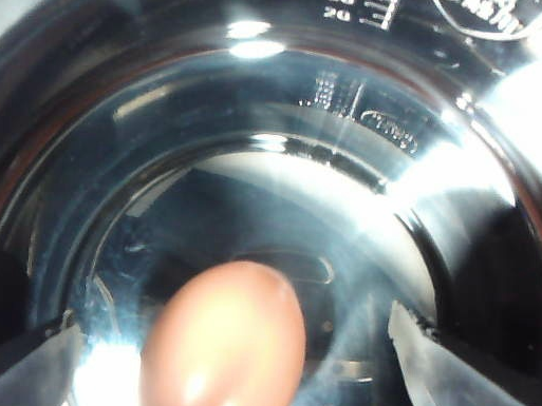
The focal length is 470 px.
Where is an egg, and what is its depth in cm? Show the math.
Position in the image: (222, 362)
Edge pixels: (149, 333), (289, 403)
Size in the image = √((289 − 149)² + (403 − 333)²) = 157 px
Physical size ≈ 4.0 cm
Distance from the camera = focal length × physical size ÷ size in the image = 470 × 4.0 ÷ 157 = 12.0 cm
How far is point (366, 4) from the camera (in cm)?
11.8
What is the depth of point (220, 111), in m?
0.16
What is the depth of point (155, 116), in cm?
15.7
